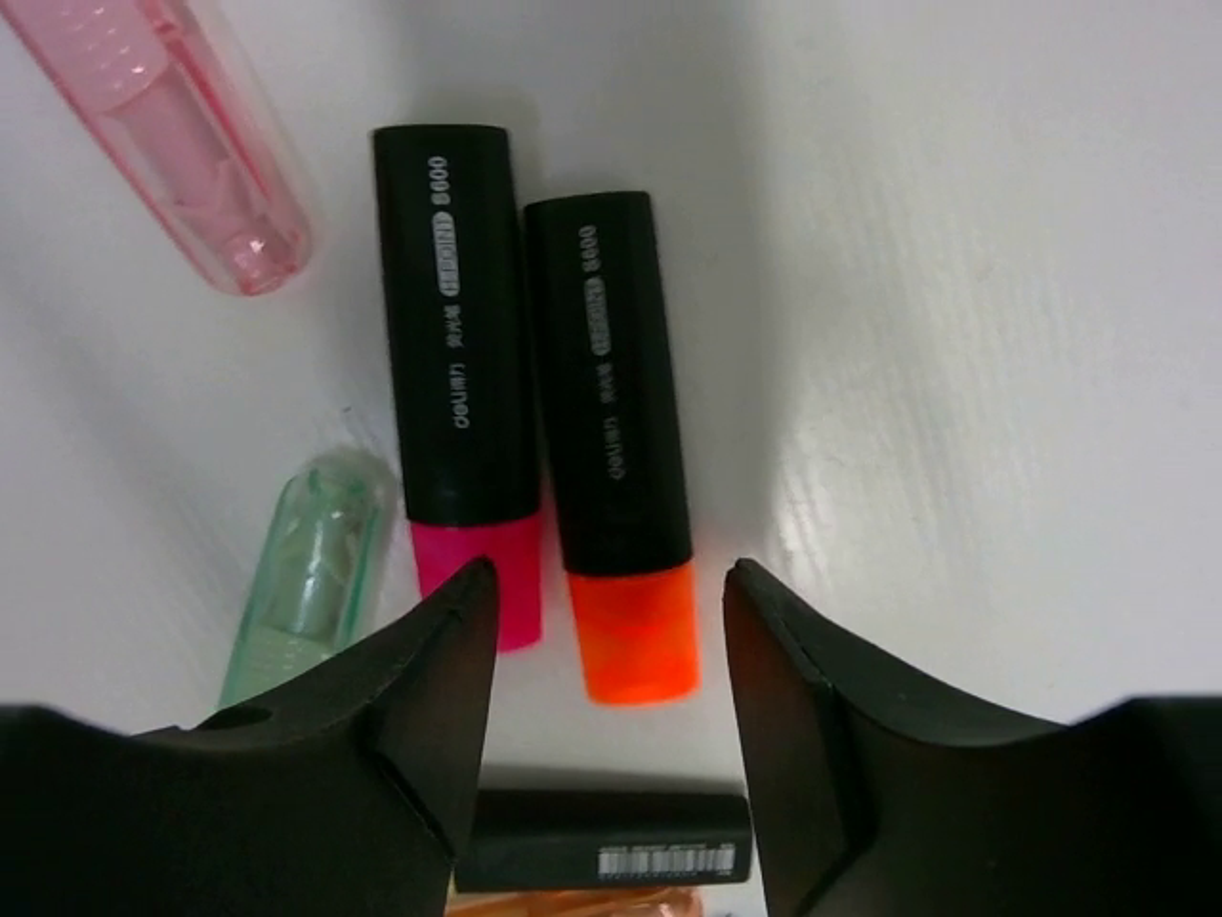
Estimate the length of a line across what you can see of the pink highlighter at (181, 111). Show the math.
Physical size ≈ 2.4 cm
Endpoints: (115, 161), (225, 79)
Apparent size = √((225 − 115)² + (161 − 79)²) = 137 px
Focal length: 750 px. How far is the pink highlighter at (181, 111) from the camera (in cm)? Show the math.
Distance from the camera = focal length × physical size / apparent size = 750 × 2.4 / 137 = 13.1 cm
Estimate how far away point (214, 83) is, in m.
0.131
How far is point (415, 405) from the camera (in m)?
0.141
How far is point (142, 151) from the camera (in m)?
0.129
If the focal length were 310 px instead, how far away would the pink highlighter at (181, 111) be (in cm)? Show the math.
Distance from the camera = focal length × physical size / apparent size = 310 × 2.4 / 137 = 5.4 cm
